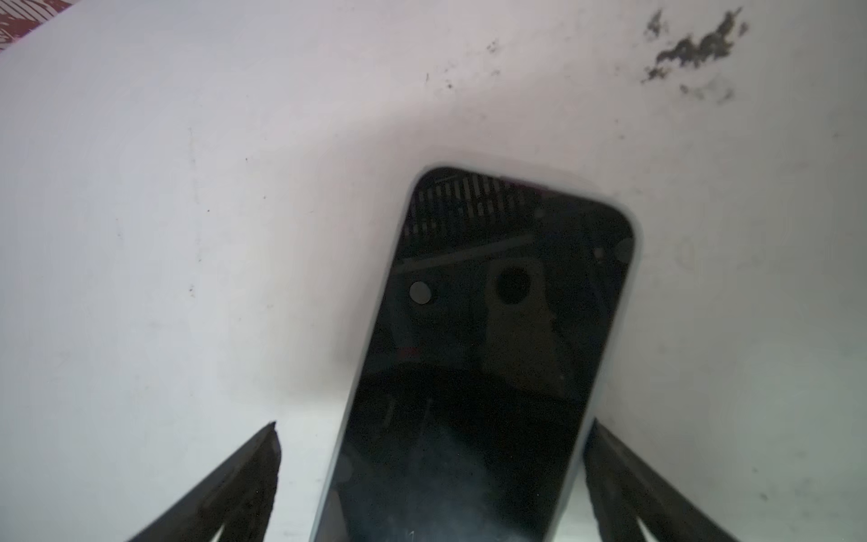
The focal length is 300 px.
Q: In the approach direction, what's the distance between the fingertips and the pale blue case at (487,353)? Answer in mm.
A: approximately 10 mm
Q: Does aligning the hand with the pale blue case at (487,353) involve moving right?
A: yes
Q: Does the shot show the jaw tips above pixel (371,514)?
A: yes
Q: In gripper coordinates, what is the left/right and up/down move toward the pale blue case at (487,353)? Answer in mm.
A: right: 17 mm, up: 25 mm
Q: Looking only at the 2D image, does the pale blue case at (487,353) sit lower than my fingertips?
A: no
